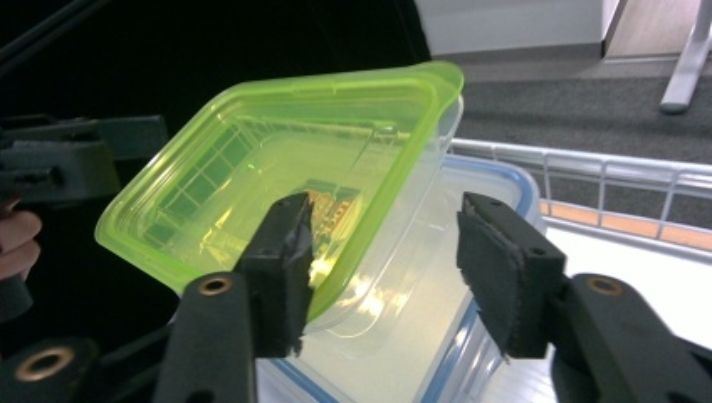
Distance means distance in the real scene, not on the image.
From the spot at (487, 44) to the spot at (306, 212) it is 195.6 cm.
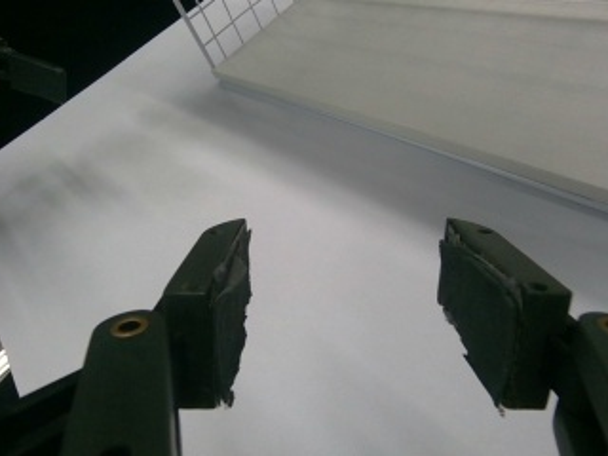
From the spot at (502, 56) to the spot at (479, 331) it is 24.5 cm.
